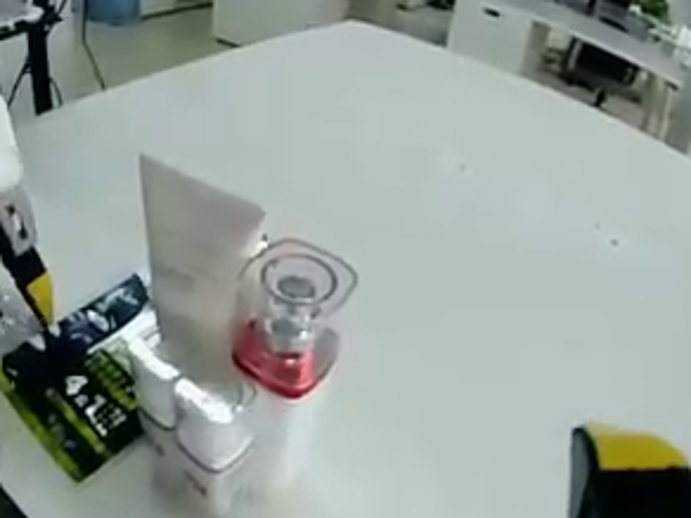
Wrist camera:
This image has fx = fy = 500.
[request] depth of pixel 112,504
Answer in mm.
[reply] 237
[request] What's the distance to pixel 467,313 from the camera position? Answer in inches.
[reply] 16.5
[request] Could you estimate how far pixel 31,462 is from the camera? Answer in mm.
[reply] 239
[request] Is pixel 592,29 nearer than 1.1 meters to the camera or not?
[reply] No
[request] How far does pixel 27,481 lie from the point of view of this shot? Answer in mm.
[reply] 230
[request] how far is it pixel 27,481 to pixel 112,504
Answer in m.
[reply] 0.056
